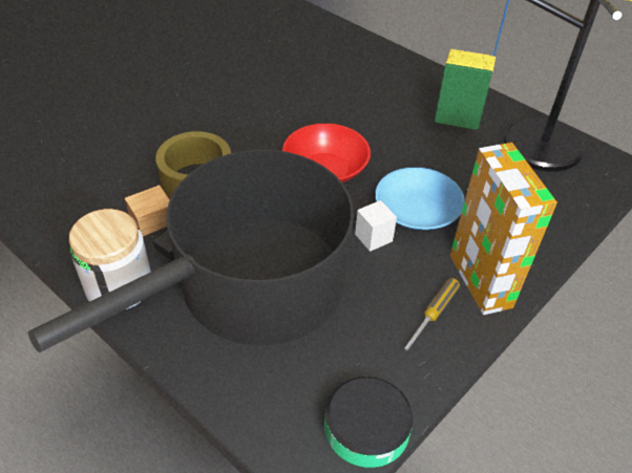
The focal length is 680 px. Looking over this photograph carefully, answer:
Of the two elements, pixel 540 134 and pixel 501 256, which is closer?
pixel 501 256

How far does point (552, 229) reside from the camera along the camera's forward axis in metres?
0.88

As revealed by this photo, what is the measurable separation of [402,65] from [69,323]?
73.3 cm

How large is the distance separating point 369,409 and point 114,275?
30.3cm

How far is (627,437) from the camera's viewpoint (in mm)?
1450

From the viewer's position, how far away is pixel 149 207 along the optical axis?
33.04 inches

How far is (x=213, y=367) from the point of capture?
72.3cm

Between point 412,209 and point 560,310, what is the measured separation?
3.074ft

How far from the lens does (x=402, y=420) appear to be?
0.65 metres

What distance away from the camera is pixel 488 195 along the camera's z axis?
71.7cm

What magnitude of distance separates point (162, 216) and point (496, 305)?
0.42m

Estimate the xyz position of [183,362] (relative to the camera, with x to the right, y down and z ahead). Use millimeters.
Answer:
(-144, 137, 726)

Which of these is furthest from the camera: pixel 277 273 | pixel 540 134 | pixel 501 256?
pixel 540 134

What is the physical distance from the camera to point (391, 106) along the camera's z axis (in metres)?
1.05

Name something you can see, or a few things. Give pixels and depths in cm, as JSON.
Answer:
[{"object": "sponge", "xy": [464, 88], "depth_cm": 91.4}, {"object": "bowl", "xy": [421, 197], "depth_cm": 90.7}, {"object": "block", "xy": [148, 210], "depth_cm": 83.5}, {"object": "jar", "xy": [107, 252], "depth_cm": 70.4}]

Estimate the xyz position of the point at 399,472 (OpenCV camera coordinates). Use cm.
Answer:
(17.0, 48.2, 137.8)

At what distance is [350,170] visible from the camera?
937 mm

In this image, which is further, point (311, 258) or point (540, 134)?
point (540, 134)
